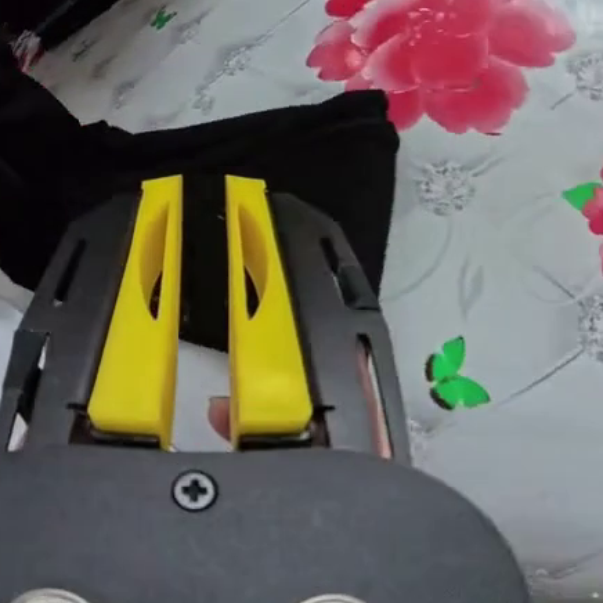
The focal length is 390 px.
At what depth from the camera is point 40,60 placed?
60.1 centimetres

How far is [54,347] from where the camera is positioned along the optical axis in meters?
0.065

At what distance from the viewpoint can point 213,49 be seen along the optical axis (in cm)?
32.8

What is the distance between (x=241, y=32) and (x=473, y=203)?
0.904 ft

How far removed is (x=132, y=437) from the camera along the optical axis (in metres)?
0.063

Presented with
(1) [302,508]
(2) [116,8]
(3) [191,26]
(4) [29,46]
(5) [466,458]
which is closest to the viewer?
(1) [302,508]

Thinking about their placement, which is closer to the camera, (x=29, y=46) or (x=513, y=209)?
(x=513, y=209)

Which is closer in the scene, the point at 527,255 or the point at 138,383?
the point at 138,383

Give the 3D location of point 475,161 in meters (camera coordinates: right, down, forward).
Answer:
(0.103, -0.072, 0.208)

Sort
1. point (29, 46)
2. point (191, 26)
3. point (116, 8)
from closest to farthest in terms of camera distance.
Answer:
point (191, 26)
point (116, 8)
point (29, 46)

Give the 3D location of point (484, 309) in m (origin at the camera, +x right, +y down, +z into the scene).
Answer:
(0.095, 0.008, 0.199)

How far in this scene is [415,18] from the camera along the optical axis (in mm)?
230

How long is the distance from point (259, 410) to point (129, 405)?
22 millimetres

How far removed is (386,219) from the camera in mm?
229

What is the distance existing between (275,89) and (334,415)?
284 mm

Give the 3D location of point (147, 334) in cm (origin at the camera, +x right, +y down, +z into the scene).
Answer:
(-2.9, 0.7, 7.3)

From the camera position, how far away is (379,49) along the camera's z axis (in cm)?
24.2

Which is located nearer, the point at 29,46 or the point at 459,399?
the point at 459,399

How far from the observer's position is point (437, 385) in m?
0.203

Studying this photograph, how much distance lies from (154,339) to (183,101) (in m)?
0.344

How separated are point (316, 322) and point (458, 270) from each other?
0.151 meters

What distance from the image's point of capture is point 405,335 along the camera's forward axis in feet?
0.705

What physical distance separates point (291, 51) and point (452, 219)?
195 millimetres
